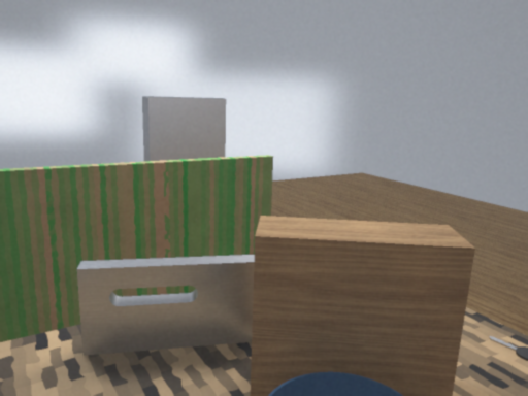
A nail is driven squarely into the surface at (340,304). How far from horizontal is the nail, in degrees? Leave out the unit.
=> 0
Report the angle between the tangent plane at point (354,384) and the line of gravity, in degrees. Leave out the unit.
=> 12
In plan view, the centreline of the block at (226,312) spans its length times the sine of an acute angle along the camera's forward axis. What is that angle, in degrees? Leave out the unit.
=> 11
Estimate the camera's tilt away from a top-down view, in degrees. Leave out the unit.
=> 76
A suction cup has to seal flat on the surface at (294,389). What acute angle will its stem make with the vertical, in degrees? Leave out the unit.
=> 77
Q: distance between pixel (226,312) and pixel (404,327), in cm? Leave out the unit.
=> 18
